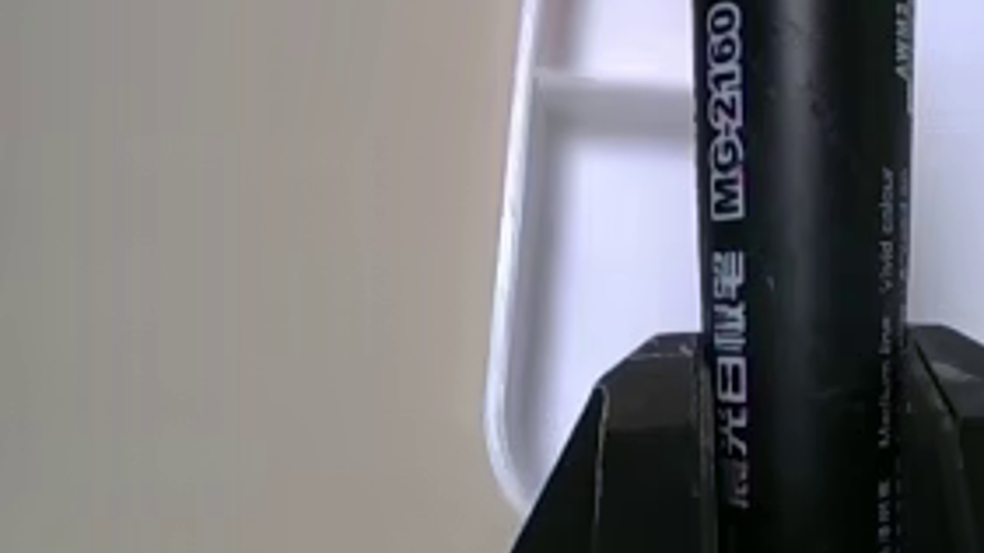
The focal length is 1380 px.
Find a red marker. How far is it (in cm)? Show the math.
Pixel: (803, 166)
Endpoints: (703, 287), (906, 286)
Size in pixels = sqrt((906 - 703)^2 + (287 - 286)^2) = 203 px
Actual size ≈ 1.6 cm
Distance from the camera = focal length * actual size / size in pixels = 1380 * 1.6 / 203 = 10.9 cm
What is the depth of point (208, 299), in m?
0.19
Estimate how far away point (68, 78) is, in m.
0.20
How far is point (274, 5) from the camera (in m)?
0.20
